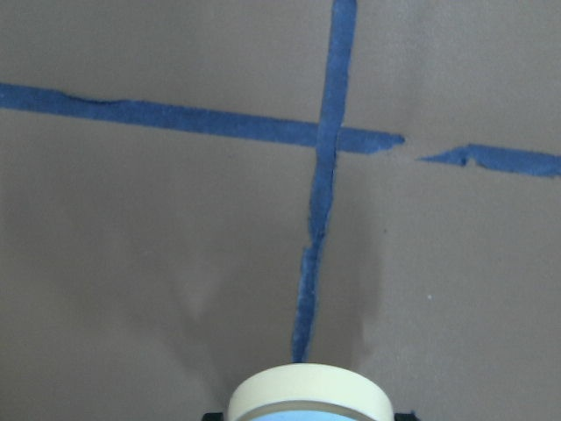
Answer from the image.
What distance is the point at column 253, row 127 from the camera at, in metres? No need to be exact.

0.17

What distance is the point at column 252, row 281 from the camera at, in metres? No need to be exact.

0.18

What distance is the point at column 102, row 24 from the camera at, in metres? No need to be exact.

0.16

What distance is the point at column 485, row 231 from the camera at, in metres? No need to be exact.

0.18

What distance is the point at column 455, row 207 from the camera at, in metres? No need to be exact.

0.18

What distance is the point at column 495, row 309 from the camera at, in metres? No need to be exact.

0.18

